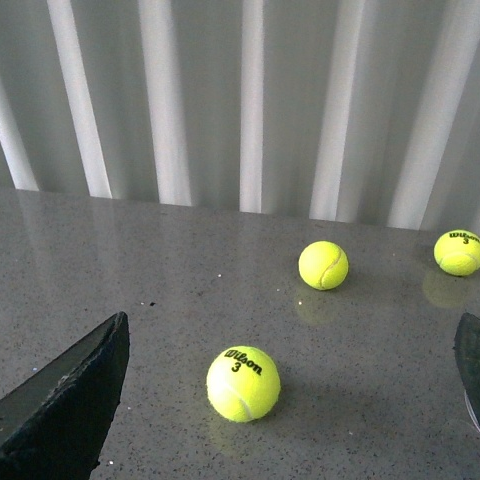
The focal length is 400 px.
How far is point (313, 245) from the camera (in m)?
0.55
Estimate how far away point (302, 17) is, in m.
0.57
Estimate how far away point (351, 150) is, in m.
0.66
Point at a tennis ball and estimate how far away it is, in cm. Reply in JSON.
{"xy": [243, 379], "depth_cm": 34.5}
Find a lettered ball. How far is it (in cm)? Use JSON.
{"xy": [460, 250], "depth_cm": 57.6}
